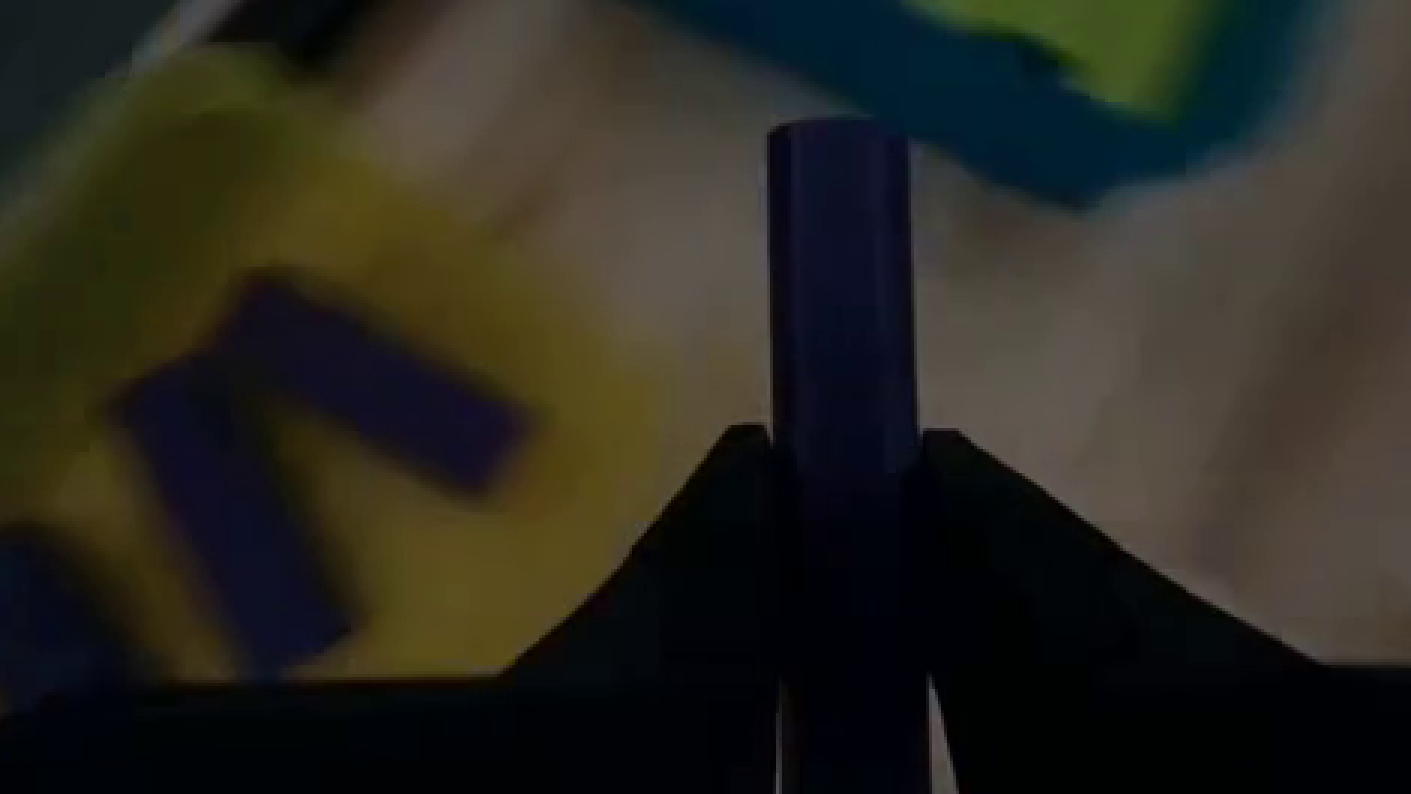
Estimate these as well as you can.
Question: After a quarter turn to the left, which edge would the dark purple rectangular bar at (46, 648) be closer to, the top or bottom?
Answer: Bottom.

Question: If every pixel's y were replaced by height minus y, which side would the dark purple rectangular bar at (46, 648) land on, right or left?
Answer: Left.

